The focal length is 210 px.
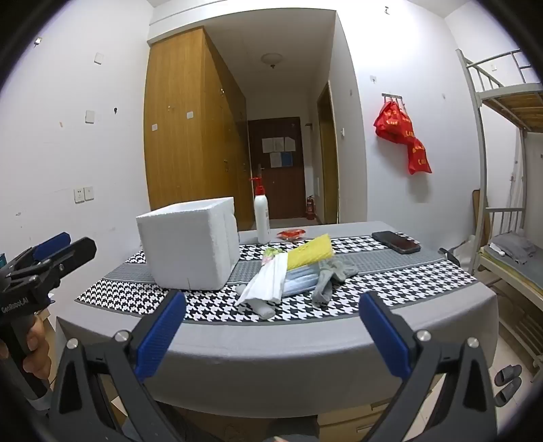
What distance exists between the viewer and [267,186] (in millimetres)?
4111

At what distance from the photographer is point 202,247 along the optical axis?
36.4cm

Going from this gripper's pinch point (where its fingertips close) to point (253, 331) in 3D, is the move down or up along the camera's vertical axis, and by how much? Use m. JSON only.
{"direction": "down", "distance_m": 0.107}

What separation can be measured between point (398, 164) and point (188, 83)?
6.157 ft

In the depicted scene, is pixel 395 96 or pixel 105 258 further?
pixel 395 96

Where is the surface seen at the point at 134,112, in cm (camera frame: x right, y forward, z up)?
(-119.5, 129.6, 103.7)

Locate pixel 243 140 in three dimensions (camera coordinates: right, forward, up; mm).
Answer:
(-497, 3368, 1572)

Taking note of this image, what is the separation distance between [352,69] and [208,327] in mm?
1884

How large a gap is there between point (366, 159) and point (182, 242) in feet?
4.81

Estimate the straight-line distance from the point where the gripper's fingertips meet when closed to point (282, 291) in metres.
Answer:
0.23

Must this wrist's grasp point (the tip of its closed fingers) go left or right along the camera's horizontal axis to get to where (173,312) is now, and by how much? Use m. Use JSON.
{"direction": "left", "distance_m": 0.049}

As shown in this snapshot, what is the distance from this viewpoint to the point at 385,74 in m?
1.16

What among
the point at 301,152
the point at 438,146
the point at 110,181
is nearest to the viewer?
the point at 110,181

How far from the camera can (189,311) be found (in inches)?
12.75

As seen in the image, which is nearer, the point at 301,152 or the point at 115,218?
the point at 115,218

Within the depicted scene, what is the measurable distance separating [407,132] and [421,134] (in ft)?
0.90

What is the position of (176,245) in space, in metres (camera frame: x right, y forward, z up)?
(-0.182, 0.367, -0.027)

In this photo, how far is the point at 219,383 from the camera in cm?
23.2

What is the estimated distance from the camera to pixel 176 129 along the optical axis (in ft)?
4.84

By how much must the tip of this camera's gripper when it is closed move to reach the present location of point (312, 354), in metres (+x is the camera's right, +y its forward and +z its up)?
(0.049, 0.095, -0.118)

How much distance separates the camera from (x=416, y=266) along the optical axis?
389 mm

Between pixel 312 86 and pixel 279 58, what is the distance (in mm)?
947

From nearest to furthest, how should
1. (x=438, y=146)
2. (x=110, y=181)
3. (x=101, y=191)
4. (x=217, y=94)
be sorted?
(x=101, y=191) < (x=110, y=181) < (x=438, y=146) < (x=217, y=94)

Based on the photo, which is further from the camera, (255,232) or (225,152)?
(225,152)

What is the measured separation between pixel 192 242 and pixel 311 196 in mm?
3911

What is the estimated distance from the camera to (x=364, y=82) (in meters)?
1.21

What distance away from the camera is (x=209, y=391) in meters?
0.24
